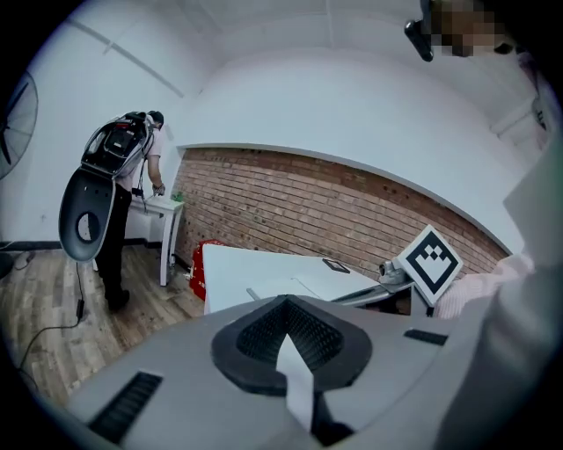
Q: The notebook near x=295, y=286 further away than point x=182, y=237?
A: No.
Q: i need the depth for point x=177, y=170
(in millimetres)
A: Approximately 1449 millimetres.
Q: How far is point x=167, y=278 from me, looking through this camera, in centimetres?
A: About 106.8 centimetres from the camera.
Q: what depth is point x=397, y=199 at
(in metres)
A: That's 0.792 metres.
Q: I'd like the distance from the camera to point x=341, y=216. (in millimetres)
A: Depth: 905 millimetres.
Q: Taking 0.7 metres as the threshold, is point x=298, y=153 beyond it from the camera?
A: Yes.
